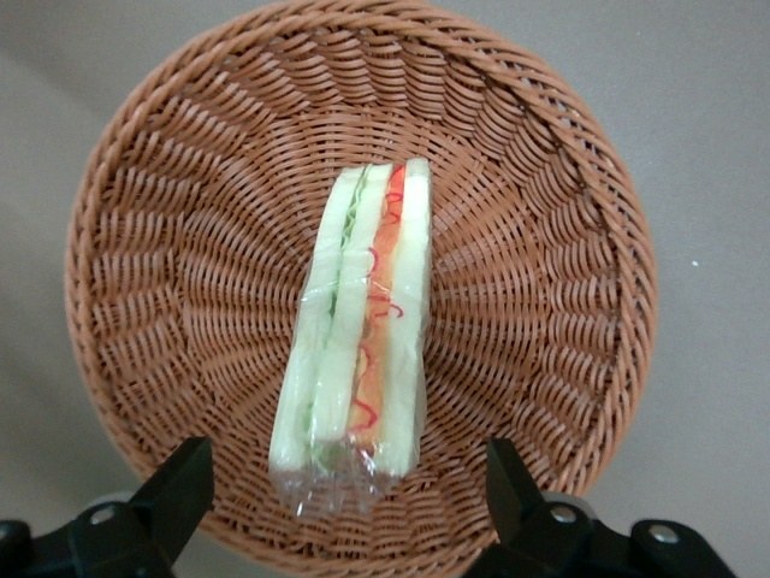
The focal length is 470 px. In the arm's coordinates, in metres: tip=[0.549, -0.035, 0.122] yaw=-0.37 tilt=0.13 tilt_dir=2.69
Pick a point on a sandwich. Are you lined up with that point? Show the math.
Sandwich: at (356, 349)
Spot straight below the gripper: (353, 444)
Gap right in the picture: about 0.000 m
Gap up in the picture: about 0.031 m
Picture right, in the arm's axes = (cos(yaw), sin(yaw)) = (cos(-0.37), sin(-0.37)) = (0.932, -0.362)
Picture up, in the arm's axes = (-sin(yaw), cos(yaw)) = (0.362, 0.932)
Move = gap right * picture right + gap up * picture up = 0.000 * (0.932, -0.362) + 0.031 * (0.362, 0.932) = (0.011, 0.029) m
Target = tip + move = (0.549, -0.035) + (0.011, 0.029) = (0.560, -0.006) m
Distance to move = sqrt(0.011^2 + 0.029^2) = 0.031 m
Lined up (within 0.02 m)? 0.031 >= 0.02, so no
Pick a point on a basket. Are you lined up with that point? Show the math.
Basket: at (144, 240)
Spot straight below the gripper: (353, 444)
Gap right in the picture: about -0.135 m
Gap up in the picture: about 0.069 m
Picture right, in the arm's axes = (cos(yaw), sin(yaw)) = (cos(-0.37), sin(-0.37)) = (0.932, -0.362)
Picture up, in the arm's axes = (-sin(yaw), cos(yaw)) = (0.362, 0.932)
Move = gap right * picture right + gap up * picture up = -0.135 * (0.932, -0.362) + 0.069 * (0.362, 0.932) = (-0.101, 0.113) m
Target = tip + move = (0.549, -0.035) + (-0.101, 0.113) = (0.448, 0.078) m
Distance to move = sqrt((-0.101)^2 + 0.113^2) = 0.152 m
Lined up (within 0.02 m)? 0.152 >= 0.02, so no
